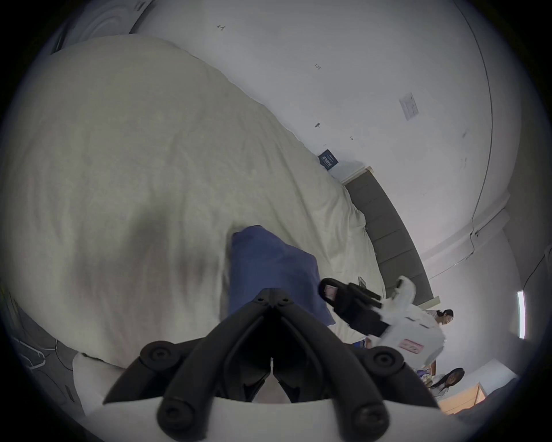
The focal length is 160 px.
**Question:** Between pixel [371, 218] and pixel [156, 318], how far is it? [centimetres] Digits only.
**Answer:** 121.9

**Question:** If I'm looking through this camera, how far away is pixel [252, 126]? [centimetres] Digits only.
**Answer:** 51.9

**Question:** how much behind pixel [169, 234] is pixel [345, 309]
[centimetres] Digits only.
**Answer:** 3.0

**Question:** Looking at this photo, is pixel [341, 286] or pixel [184, 299] farther from where the picture was taken?
**Answer:** pixel [341, 286]

**Question:** Does pixel [371, 218] sit beyond the 45 centimetres mark from the camera? True or false?
**Answer:** True.

**Question:** What's the length of the vector from pixel [252, 126] to pixel [341, 286]? [centimetres] Digits only.
**Answer:** 56.1

**Question:** what is distance of pixel [156, 318] to the camera
[centimetres] Digits only.
**Answer:** 11.8

